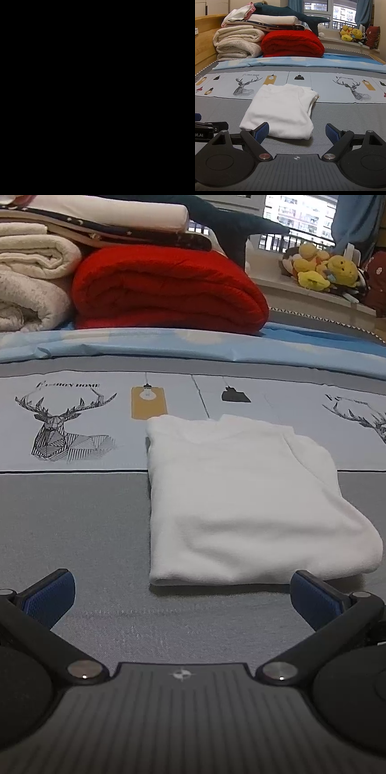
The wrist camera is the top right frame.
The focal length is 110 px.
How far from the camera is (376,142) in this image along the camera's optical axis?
0.061 meters

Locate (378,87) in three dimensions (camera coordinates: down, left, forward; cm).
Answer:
(-6.0, -56.4, 54.3)

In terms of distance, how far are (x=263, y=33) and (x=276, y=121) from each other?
93.5 cm

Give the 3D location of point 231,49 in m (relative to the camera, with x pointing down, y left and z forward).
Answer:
(-0.468, 0.604, 0.942)

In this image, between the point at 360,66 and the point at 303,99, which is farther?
the point at 360,66

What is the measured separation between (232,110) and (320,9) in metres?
2.382

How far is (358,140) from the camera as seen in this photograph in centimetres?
7.4

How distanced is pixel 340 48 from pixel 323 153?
4.686 feet

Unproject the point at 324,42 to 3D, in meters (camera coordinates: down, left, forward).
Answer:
(-0.713, -0.435, 1.289)

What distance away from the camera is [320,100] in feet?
1.514

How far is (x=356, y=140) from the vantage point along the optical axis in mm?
75

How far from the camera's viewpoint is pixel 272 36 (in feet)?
2.774

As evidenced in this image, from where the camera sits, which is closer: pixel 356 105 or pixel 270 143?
pixel 270 143

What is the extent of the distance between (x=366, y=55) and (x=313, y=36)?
0.885m

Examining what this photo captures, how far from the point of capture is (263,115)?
0.333 metres

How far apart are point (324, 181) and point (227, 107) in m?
0.497

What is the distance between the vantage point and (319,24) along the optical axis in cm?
122.1

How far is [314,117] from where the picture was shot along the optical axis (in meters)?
0.381

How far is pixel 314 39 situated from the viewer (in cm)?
85.1

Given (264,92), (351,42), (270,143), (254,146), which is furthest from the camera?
(351,42)

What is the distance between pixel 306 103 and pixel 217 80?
0.663 m

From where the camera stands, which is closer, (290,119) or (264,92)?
(290,119)

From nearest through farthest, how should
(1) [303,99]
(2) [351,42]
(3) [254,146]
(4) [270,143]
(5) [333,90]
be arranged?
(3) [254,146]
(4) [270,143]
(1) [303,99]
(5) [333,90]
(2) [351,42]
